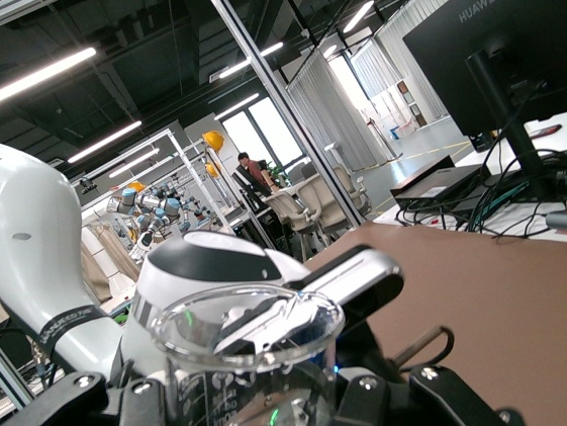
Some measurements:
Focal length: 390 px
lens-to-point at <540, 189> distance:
77.7 cm
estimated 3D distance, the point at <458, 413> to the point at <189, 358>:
6.6 cm
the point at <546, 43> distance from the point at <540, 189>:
28.0 cm
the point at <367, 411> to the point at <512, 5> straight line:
84.2 cm
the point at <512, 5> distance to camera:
69.9 cm
